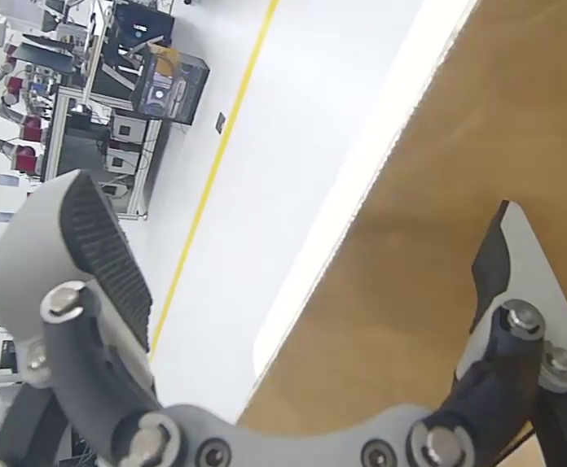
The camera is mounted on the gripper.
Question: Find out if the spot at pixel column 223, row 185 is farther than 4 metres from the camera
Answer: Nope

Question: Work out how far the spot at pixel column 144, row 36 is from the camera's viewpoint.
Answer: ~3.41 metres

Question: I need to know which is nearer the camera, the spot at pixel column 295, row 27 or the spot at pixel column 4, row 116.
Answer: The spot at pixel column 295, row 27

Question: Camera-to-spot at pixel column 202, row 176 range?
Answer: ~2.65 metres

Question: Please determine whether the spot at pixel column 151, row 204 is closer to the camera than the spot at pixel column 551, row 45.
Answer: Nope

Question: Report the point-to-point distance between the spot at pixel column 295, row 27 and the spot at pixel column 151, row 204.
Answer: ~2.31 metres

